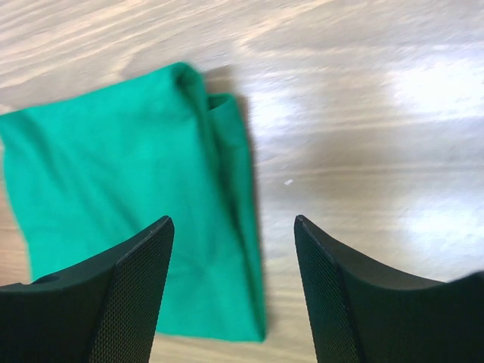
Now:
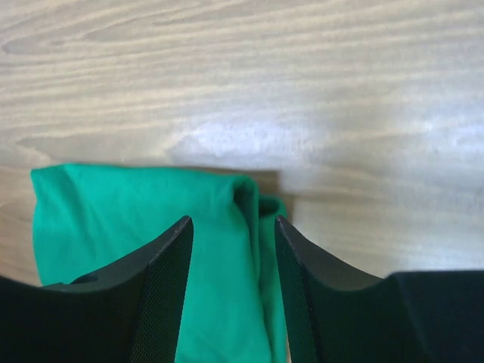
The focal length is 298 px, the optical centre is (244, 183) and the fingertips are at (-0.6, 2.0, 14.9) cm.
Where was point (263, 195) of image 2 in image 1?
[213, 93]
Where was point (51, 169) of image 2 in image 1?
[13, 113]
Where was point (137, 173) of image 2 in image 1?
[91, 96]
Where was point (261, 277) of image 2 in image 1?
[221, 171]
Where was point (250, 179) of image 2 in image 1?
[191, 66]
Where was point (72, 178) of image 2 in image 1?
[34, 118]
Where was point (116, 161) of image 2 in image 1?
[74, 94]
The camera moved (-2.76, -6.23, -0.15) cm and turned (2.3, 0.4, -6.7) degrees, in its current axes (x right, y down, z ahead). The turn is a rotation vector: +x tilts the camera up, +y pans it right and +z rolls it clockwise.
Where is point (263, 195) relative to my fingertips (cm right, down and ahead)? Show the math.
In image 1: (213, 93)
Lens distortion: small
Corrected for the turn = (213, 93) rotated by (-2.3, -0.4, 6.7) degrees = (221, 103)
Disparity in y = 103 - 195 = -92 px
Pixels from centre = 103 - 183 = -80 px
Depth = (focal length * move down - pixels from centre * move ahead) / disparity = (298 * (-6.23) - (-80) * (-0.15)) / (-92) = (-1856.54 - 12) / (-92) = -1868.54 / (-92) = 20.3 cm
Right of the camera = (x - centre x) * depth / focal length = (263 - 244) * 20.3 / 298 = 1.3 cm
Down from the camera = (y - centre y) * depth / focal length = (195 - 183) * 20.3 / 298 = 0.8 cm
From the fingertips = (right, down, depth) - fingertips = (1.3, 0.8, 20.3) - (-0.6, 2.0, 14.9) = (1.9, -1.2, 5.4) cm
Between the fingers? no
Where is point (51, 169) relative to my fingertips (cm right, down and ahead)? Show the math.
In image 1: (13, 113)
Lens distortion: small
Corrected for the turn = (13, 113) rotated by (-2.3, -0.4, 6.7) degrees = (21, 99)
Disparity in y = 99 - 169 = -70 px
Pixels from centre = 99 - 183 = -84 px
Depth = (focal length * move down - pixels from centre * move ahead) / disparity = (298 * (-6.23) - (-84) * (-0.15)) / (-70) = (-1856.54 - 12.6) / (-70) = -1869.14 / (-70) = 26.7 cm
Right of the camera ≈ -17.5 cm
Down from the camera ≈ -1.3 cm
From the fingertips = (right, down, depth) - fingertips = (-17.5, -1.3, 26.7) - (-0.6, 2.0, 14.9) = (-16.9, -3.3, 11.8) cm
Between the fingers? no
